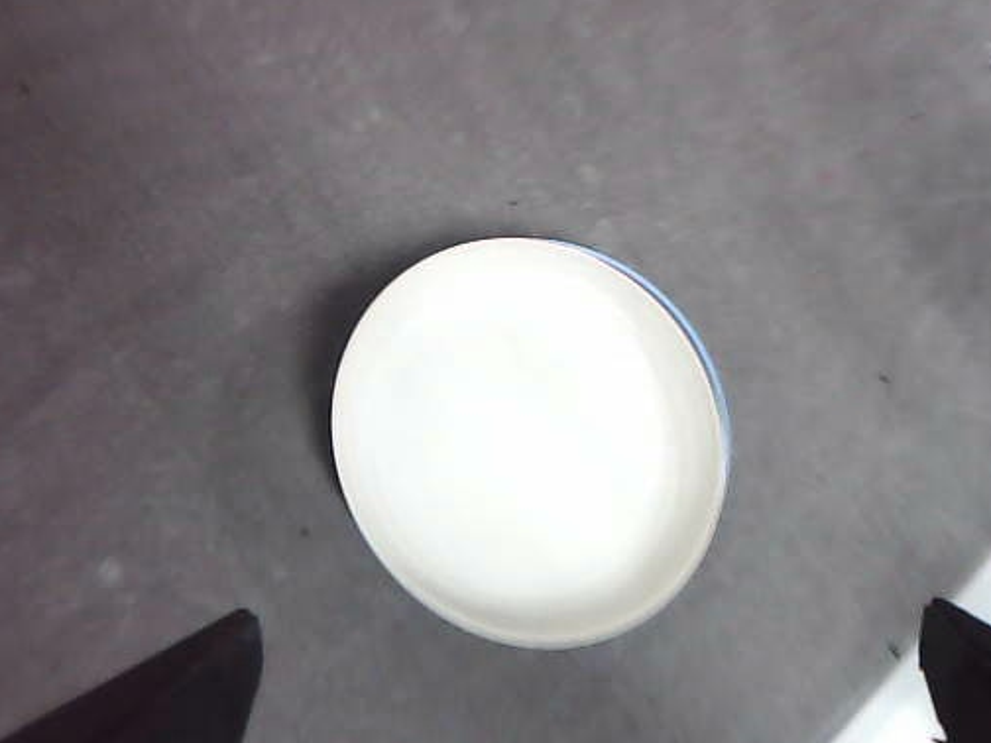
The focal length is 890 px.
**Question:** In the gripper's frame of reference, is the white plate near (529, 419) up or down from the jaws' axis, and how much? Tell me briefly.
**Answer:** Shift 3.5 inches down.

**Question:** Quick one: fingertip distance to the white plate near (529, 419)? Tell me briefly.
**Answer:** Around 13.0 inches, I'd say.

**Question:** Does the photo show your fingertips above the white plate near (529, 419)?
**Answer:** No.

